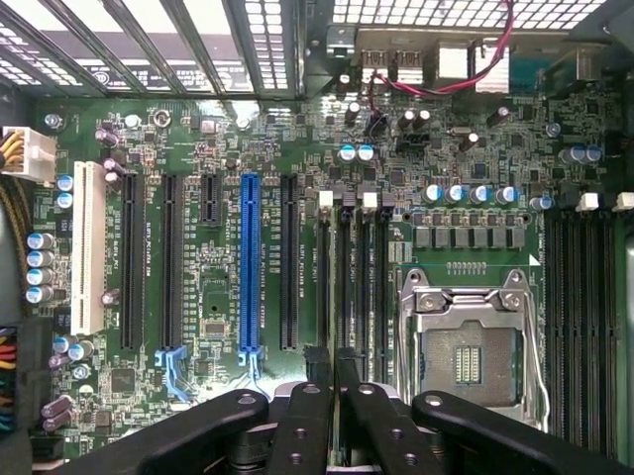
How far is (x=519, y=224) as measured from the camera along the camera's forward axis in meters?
0.214

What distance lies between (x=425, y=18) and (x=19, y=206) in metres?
0.218

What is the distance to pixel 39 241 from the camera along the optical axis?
197 mm

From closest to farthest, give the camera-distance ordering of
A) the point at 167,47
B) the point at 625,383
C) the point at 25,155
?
the point at 167,47, the point at 25,155, the point at 625,383

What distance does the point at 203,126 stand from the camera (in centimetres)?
20.9

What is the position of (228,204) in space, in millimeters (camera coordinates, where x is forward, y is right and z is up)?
(208, -47, 20)

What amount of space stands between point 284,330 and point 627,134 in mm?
217

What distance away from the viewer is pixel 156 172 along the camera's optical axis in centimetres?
20.7

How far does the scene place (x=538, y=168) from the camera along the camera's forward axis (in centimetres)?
21.5

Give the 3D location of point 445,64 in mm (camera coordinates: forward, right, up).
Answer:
(186, 62, 85)

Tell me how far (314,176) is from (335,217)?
0.081 feet

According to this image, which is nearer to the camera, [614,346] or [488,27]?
[488,27]

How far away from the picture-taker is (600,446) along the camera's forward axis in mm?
209

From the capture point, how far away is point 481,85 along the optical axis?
0.186 meters

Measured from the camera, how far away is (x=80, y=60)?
0.170 metres

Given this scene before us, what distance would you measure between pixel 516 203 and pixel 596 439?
0.443 feet

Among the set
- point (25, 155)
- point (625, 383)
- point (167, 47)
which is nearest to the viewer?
point (167, 47)

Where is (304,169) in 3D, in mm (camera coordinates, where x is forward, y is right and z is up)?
(210, -6, 39)

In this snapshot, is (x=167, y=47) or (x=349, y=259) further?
(x=349, y=259)

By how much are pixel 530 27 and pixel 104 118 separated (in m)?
0.216

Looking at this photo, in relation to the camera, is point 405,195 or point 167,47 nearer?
point 167,47

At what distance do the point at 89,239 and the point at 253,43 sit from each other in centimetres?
12.4

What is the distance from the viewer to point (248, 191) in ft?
0.663
